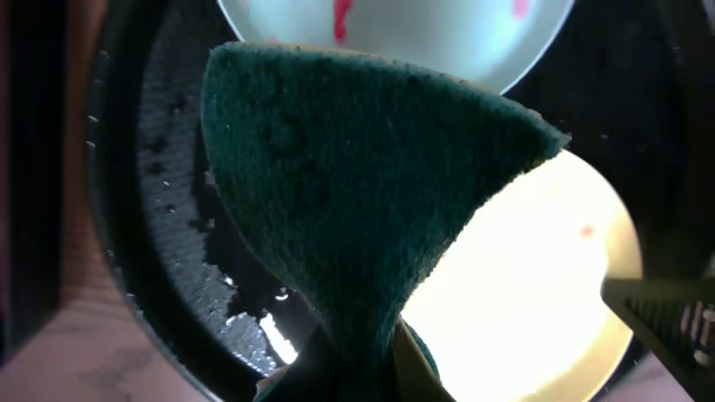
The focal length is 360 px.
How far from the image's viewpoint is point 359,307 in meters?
0.07

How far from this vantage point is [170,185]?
19.9 centimetres

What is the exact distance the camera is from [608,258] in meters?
0.22

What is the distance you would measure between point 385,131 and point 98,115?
0.19 metres

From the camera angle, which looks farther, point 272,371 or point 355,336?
point 272,371

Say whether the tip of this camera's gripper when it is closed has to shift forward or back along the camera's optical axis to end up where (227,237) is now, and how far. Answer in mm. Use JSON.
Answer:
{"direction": "forward", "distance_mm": 111}

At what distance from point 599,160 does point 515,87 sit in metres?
0.07

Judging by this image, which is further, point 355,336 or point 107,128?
point 107,128

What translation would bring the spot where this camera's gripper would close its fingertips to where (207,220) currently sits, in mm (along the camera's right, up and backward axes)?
(-85, 23, -109)

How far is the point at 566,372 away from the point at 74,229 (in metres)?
0.31

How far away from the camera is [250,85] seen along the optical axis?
0.07 meters

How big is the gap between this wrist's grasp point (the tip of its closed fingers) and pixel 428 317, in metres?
0.14

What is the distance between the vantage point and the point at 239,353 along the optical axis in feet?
0.70

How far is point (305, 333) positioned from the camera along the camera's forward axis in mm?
216

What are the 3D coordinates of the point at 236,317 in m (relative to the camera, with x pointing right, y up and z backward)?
(-0.073, -0.068, -0.212)

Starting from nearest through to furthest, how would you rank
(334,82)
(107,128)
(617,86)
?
(334,82), (107,128), (617,86)

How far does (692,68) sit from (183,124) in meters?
0.30

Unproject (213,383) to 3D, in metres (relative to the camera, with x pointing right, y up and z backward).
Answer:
(-0.083, -0.104, -0.205)

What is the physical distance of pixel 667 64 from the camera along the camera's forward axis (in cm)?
22.5

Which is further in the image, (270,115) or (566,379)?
(566,379)

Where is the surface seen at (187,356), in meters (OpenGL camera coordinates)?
(-0.097, -0.087, -0.202)

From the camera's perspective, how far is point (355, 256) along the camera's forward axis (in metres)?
0.07

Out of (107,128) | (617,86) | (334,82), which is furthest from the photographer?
(617,86)

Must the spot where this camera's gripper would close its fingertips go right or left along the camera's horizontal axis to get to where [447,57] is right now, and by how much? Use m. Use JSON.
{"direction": "right", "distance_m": 0.049}

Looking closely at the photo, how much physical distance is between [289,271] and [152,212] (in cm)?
16.0

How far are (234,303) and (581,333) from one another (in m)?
0.22

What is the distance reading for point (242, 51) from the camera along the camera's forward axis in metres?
0.07
